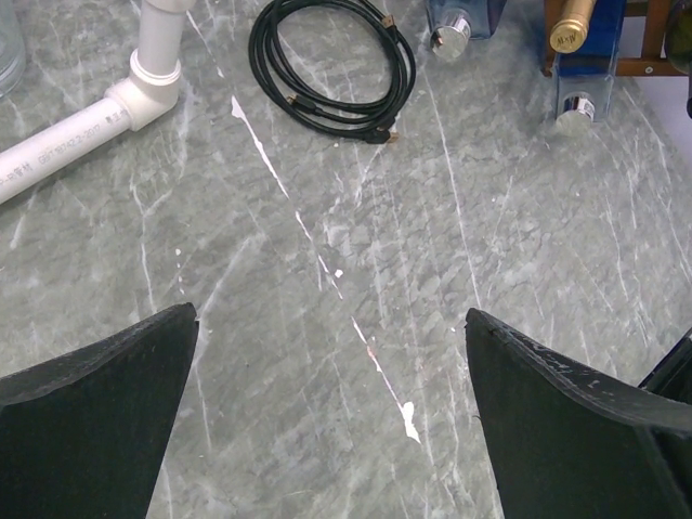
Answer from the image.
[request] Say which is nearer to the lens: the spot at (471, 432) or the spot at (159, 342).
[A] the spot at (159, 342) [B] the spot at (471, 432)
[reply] [A] the spot at (159, 342)
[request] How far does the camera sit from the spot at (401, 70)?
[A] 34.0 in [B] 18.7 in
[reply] [B] 18.7 in
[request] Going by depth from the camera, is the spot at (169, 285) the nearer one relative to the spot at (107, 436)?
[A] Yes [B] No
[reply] [B] No
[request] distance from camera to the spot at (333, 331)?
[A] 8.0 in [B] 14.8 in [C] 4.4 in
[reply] [B] 14.8 in
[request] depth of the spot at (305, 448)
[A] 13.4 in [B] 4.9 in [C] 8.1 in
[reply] [A] 13.4 in
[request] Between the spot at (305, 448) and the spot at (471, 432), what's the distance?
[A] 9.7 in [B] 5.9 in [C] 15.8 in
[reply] [B] 5.9 in
